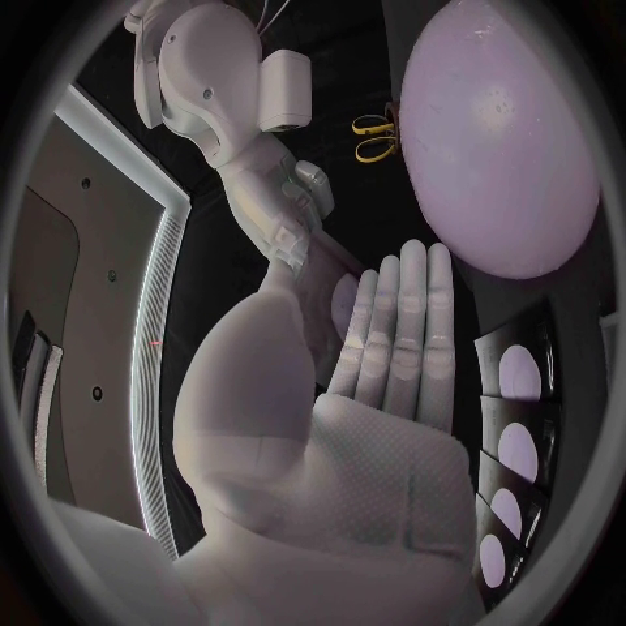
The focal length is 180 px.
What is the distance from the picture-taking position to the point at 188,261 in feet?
3.383

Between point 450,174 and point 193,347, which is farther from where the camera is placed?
point 193,347

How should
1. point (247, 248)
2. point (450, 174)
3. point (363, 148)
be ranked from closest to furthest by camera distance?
point (450, 174), point (363, 148), point (247, 248)

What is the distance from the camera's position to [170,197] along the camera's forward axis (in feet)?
3.155

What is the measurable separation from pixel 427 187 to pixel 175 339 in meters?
1.338

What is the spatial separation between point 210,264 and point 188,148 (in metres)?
0.684

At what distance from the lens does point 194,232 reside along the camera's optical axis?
3.449 feet

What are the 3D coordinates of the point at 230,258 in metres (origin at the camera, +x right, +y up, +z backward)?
(-0.451, 0.233, -0.855)

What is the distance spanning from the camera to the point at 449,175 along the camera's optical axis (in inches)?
2.84

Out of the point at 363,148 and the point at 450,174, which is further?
the point at 363,148

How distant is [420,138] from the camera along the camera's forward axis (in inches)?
3.02

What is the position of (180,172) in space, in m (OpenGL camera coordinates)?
(-0.996, 0.836, -0.917)

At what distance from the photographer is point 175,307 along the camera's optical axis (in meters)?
1.009

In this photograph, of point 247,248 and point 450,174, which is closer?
point 450,174

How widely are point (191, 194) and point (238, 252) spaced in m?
0.843

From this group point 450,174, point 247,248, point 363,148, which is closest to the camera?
point 450,174

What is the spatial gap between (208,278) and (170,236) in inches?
23.37

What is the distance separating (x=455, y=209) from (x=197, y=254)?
128.3cm

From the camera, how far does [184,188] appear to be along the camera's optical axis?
1.036 m

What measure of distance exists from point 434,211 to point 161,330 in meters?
1.498

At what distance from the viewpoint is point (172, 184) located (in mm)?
947

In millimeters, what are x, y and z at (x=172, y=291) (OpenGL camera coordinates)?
(-1059, 133, -1055)

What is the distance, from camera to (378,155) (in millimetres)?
280
